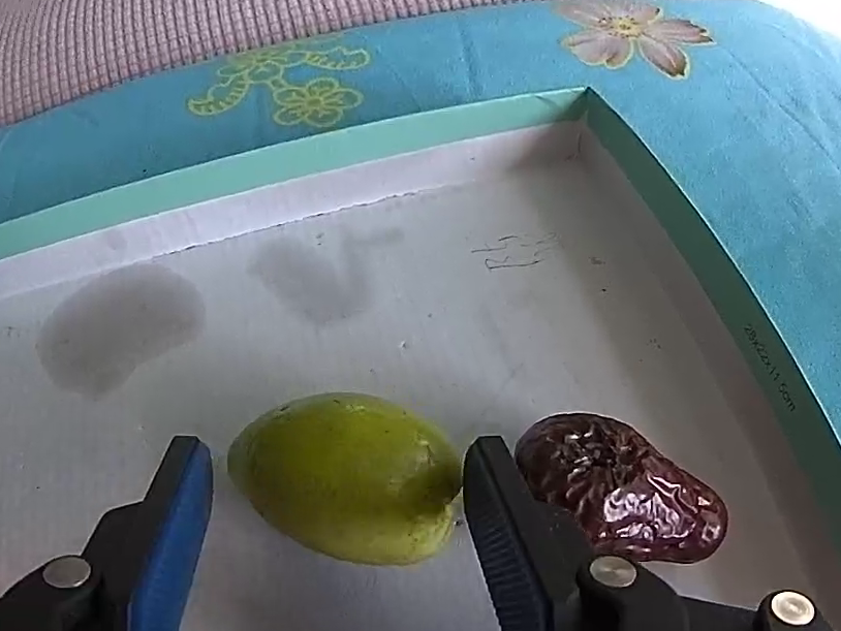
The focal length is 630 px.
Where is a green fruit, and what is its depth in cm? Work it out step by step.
Location: (362, 481)
Edge pixels: (327, 553), (359, 394)
Apparent size = sqrt((359 - 327)^2 + (553 - 394)^2) = 162 px
True size: about 3.5 cm
Distance from the camera = focal length * true size / apparent size = 630 * 3.5 / 162 = 13.6 cm
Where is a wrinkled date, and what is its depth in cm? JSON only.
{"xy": [636, 505], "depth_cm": 11.7}
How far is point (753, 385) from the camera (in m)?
0.141
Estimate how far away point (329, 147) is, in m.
0.203
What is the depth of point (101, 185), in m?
0.246
